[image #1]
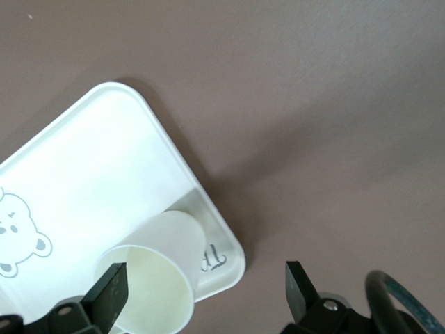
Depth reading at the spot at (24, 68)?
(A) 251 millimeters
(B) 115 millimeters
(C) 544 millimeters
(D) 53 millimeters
A
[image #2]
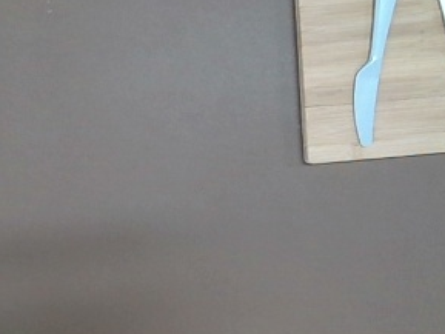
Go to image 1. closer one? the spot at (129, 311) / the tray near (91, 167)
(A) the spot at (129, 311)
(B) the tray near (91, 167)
A
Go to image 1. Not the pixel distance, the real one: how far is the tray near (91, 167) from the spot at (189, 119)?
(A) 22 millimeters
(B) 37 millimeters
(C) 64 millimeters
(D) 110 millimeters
D
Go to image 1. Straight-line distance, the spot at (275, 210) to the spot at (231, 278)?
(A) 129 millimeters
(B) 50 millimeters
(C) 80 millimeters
C
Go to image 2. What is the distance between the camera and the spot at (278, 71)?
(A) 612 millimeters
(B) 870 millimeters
A
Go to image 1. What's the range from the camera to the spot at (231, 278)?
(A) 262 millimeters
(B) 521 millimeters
A
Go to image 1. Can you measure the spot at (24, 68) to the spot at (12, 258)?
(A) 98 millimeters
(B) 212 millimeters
B
